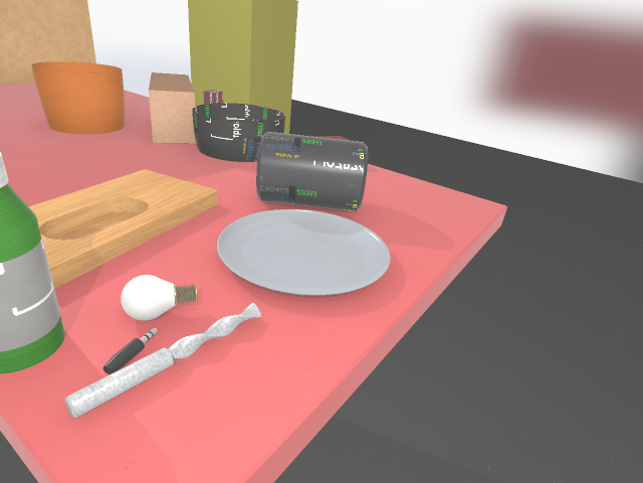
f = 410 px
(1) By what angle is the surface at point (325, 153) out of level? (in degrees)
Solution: About 39°
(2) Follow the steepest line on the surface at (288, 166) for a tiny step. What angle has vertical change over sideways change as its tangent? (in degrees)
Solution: About 67°
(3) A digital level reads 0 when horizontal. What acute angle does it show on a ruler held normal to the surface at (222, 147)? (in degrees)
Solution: About 8°
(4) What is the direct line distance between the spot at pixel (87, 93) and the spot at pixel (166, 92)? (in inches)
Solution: About 4 inches
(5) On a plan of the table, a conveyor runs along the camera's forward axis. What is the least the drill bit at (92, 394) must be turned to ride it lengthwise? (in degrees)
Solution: About 39°
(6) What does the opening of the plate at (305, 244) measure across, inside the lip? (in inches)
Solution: About 6 inches
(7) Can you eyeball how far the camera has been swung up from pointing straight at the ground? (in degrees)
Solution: About 62°
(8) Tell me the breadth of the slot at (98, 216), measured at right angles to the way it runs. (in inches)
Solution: About 2 inches
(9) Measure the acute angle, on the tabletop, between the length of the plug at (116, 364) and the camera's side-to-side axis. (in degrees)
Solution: About 69°
